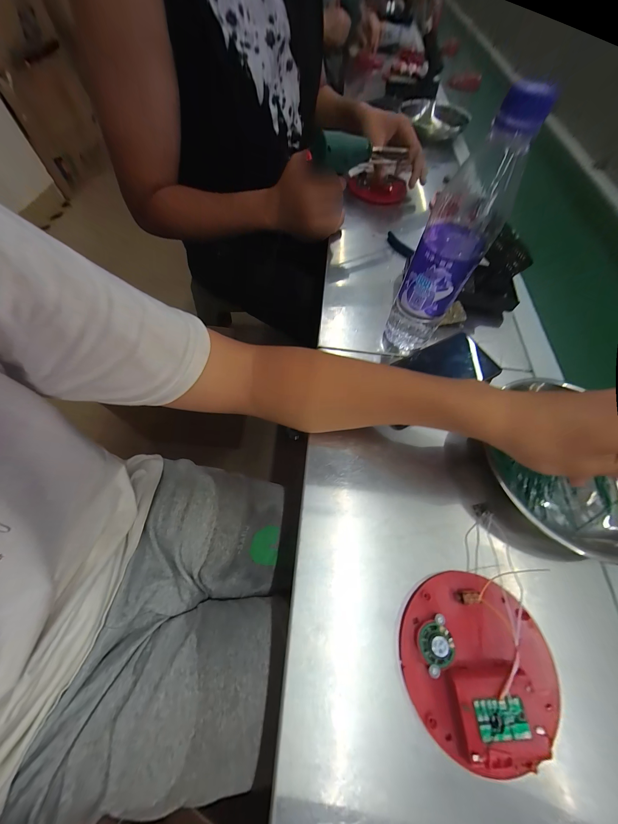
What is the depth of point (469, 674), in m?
0.196
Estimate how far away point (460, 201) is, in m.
0.249
